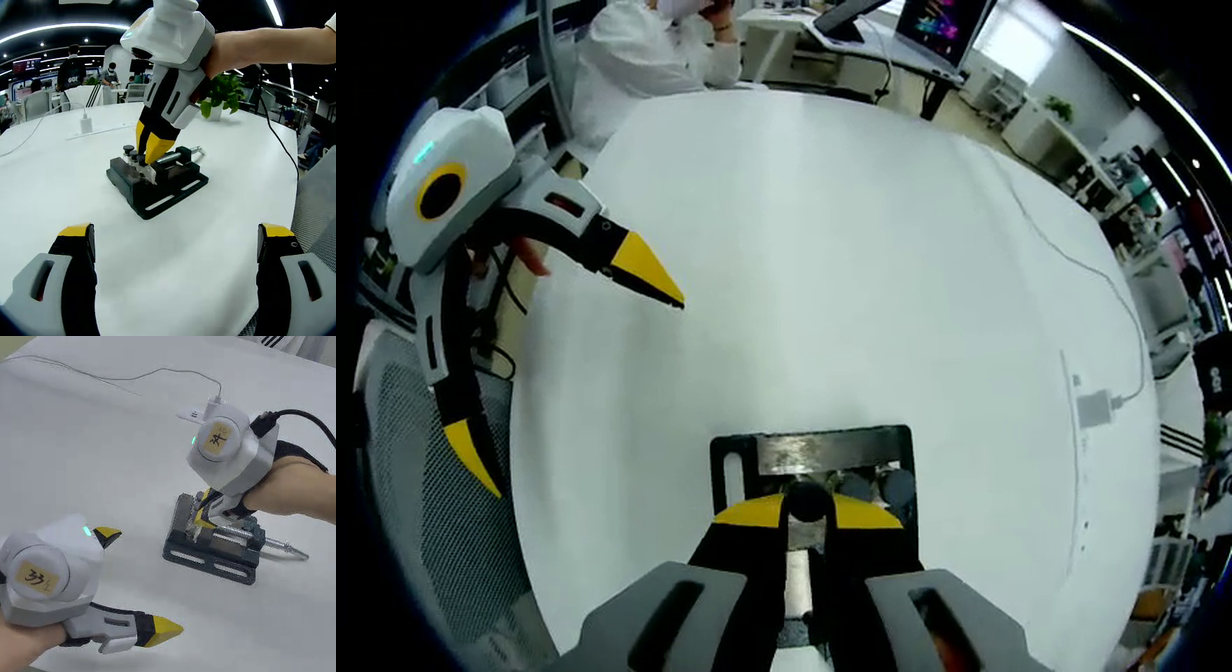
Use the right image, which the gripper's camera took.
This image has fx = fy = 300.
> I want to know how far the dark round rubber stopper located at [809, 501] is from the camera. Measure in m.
~0.113m
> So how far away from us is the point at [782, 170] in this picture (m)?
~0.261m
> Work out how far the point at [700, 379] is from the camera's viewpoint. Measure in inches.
~7.4in
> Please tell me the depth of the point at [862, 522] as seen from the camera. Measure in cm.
~8.2cm
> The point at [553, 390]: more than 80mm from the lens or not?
yes
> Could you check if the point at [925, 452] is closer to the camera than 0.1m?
no
